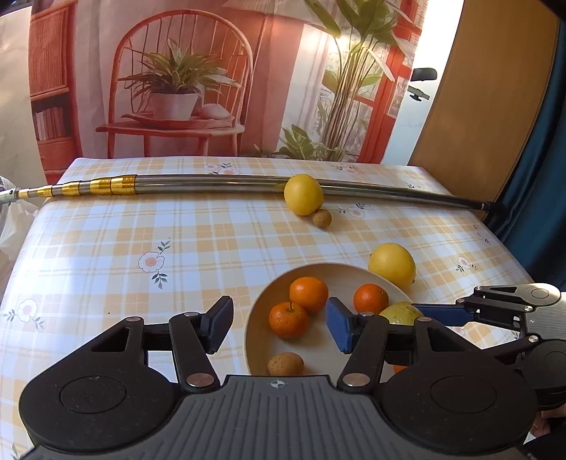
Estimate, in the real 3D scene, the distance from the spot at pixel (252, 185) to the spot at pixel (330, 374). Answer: approx. 0.29 m
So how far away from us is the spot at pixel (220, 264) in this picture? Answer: approx. 0.30 m
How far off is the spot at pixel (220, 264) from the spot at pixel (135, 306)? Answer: approx. 0.11 m
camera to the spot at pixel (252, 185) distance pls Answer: approx. 0.40 m
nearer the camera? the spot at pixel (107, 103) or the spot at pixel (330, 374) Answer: the spot at pixel (330, 374)
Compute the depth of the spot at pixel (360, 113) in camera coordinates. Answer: approx. 0.76 m
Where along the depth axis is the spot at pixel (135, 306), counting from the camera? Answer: approx. 0.23 m
